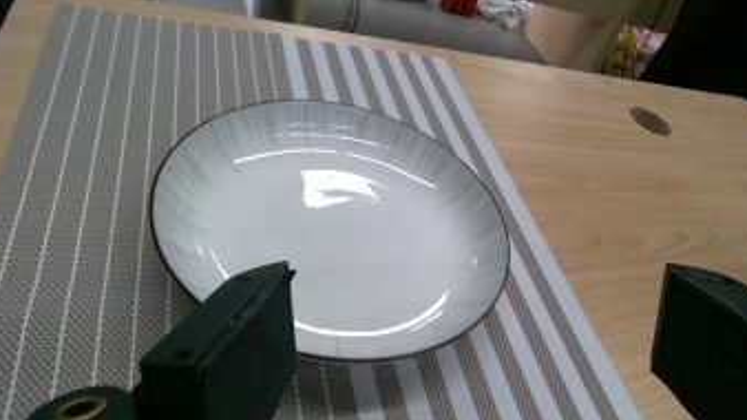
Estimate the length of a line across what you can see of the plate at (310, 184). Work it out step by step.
Actual size ~ 17.4 cm
Edge pixels: (176, 146), (488, 309)
Apparent size = sqrt((488 - 176)**2 + (309 - 146)**2) = 352 px
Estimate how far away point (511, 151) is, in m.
0.387
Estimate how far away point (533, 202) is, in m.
0.353
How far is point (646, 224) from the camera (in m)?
0.380
